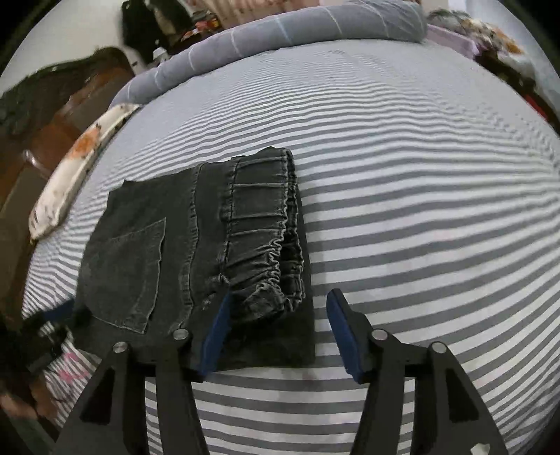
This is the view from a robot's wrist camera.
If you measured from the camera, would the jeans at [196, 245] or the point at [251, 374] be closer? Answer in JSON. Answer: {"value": "point at [251, 374]"}
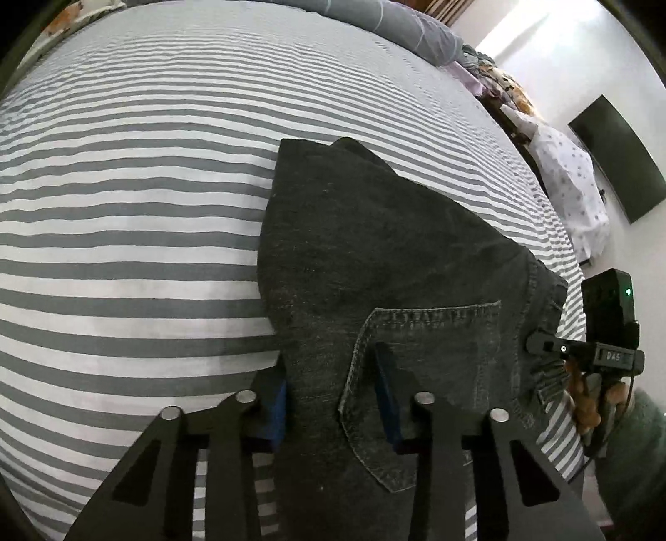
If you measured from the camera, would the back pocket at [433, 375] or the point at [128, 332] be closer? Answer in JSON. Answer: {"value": "point at [128, 332]"}
